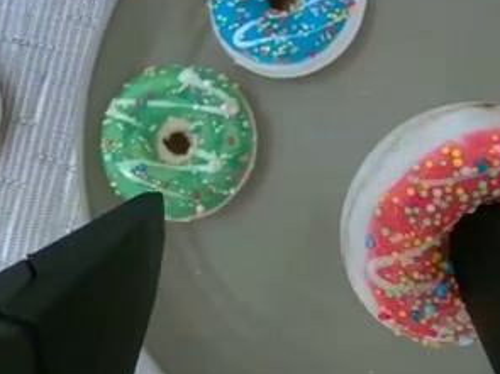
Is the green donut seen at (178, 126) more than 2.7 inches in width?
no
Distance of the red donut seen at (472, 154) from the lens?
Approximately 3.5 inches.
